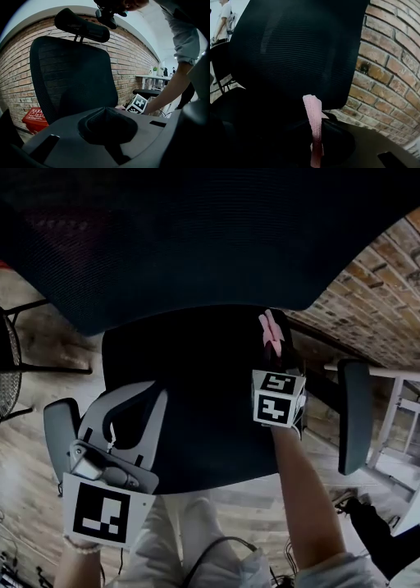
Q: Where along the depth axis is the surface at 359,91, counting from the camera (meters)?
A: 0.228 meters
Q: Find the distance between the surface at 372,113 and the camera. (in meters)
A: 0.220 meters
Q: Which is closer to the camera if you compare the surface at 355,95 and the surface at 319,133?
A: The surface at 319,133
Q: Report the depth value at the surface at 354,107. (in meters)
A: 0.262 meters
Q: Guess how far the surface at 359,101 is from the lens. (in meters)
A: 0.240 meters
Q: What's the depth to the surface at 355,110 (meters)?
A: 0.263 meters
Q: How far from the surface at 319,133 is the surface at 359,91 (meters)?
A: 0.232 meters
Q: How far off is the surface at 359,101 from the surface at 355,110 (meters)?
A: 0.058 meters
